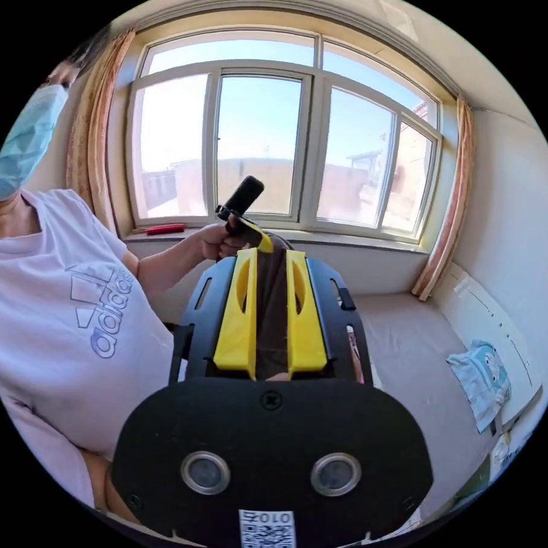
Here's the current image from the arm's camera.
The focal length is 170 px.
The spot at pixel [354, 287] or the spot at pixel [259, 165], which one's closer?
The spot at pixel [259, 165].
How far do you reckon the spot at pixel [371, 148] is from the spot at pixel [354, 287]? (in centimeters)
129.5 centimetres.
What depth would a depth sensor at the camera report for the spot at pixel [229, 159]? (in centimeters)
114.3 centimetres.
